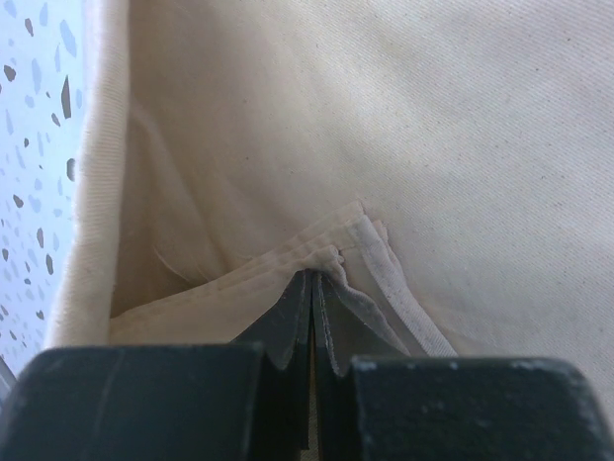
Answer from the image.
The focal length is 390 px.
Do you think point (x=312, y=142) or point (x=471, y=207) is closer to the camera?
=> point (x=471, y=207)
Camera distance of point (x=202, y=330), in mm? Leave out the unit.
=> 182
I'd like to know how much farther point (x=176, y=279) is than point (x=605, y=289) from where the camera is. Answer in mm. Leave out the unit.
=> 102
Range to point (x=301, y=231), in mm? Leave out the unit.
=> 147
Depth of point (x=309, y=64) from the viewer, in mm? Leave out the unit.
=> 129
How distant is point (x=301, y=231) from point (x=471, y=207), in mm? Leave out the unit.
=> 62
